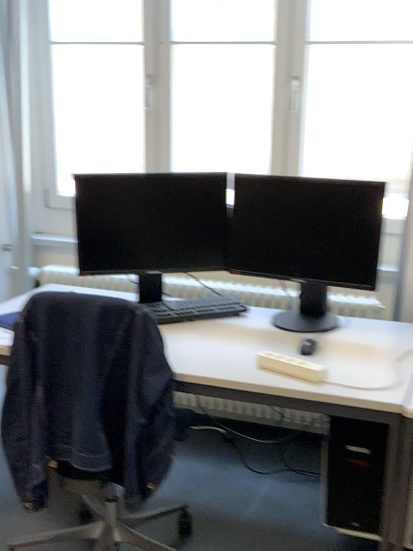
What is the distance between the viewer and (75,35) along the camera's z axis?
170 inches

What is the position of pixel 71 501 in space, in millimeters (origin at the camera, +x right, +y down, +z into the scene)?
(-501, 842, 2916)

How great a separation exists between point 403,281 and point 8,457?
1546 mm

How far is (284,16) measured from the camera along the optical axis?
11.2 feet

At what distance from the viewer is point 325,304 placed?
2931 millimetres

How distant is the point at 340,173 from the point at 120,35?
125 cm

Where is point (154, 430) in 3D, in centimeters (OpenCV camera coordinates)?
(-16, 46, 234)

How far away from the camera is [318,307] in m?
2.85

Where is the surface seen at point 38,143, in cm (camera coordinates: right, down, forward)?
(-81, -63, 392)

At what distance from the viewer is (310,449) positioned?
3515 millimetres

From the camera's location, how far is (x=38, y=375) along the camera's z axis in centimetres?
231

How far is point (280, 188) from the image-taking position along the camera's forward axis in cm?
281

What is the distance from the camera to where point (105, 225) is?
9.32 feet

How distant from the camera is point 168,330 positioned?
2.72 m
